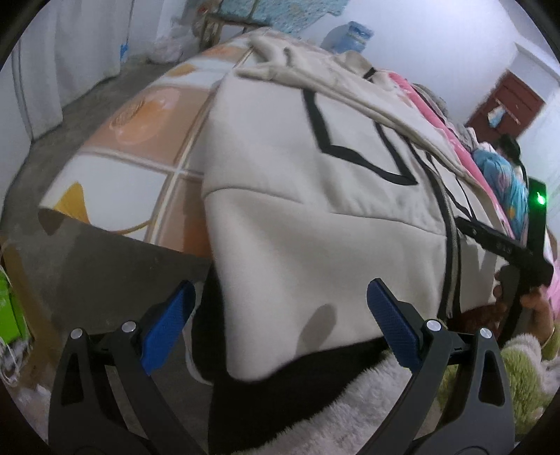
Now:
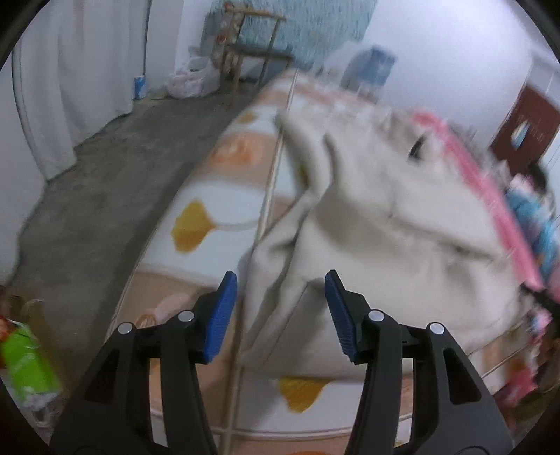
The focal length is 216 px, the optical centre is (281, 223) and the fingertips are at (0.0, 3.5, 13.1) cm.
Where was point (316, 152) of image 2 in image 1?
[276, 51]
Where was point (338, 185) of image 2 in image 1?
[290, 63]
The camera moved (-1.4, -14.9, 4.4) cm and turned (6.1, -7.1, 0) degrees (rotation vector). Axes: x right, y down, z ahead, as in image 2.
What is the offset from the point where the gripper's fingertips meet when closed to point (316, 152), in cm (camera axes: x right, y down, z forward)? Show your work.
Same point in image 1: (276, 51)
Lens distortion: too large to triangulate
Depth ~ 22.4 cm
Right of the camera ~ 3.8 cm
Down from the camera ~ -7.7 cm
Offset = (right, down, depth) - fingertips = (3.8, -7.7, 22.4) - (0.0, 3.5, 13.1) = (3.8, -11.2, 9.3) cm
Would the fingertips close on that exact spot? no
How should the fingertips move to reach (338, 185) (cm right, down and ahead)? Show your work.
Same point in image 1: (290, 63)
Lens distortion: too large to triangulate
Depth ~ 20.0 cm
Right of the camera ~ 5.5 cm
Down from the camera ~ -3.6 cm
Offset = (right, down, depth) - fingertips = (5.5, -3.6, 20.0) - (0.0, 3.5, 13.1) = (5.5, -7.1, 6.9) cm
Would the fingertips close on that exact spot? no
